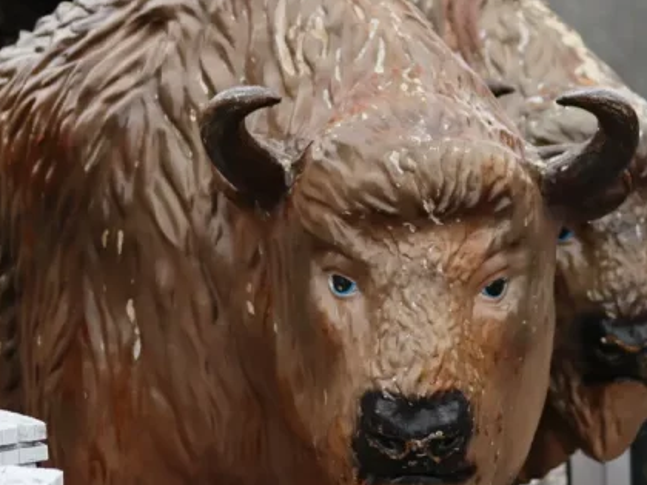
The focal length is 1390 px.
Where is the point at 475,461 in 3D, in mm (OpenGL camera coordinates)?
(381, -549, -3495)

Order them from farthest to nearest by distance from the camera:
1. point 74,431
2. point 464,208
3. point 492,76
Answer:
point 492,76 > point 74,431 > point 464,208

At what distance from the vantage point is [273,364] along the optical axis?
3934 millimetres

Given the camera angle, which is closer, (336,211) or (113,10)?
(336,211)

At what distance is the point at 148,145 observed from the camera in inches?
163

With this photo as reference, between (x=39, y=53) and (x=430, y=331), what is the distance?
1923mm

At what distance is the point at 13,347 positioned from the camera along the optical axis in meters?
4.61

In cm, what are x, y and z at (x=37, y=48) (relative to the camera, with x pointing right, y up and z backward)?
(-97, 66, -478)

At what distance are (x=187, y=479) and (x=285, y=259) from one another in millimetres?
863

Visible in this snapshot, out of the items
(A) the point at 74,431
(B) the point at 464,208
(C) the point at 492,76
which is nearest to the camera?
(B) the point at 464,208

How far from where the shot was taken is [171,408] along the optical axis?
416 centimetres

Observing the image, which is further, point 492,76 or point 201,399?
point 492,76

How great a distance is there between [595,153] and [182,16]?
1.36 metres

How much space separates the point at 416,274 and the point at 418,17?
1123mm

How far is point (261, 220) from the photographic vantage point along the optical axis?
12.8 feet

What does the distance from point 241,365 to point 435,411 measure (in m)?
0.83

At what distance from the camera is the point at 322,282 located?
3673 mm

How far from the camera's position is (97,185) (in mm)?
4202

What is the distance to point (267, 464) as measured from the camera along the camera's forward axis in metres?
4.19

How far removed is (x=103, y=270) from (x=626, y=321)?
1.81m

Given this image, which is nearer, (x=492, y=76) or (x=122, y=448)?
(x=122, y=448)

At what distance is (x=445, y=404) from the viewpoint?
135 inches

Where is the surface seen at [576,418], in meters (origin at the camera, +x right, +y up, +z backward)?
(0.90, -0.63, -4.93)
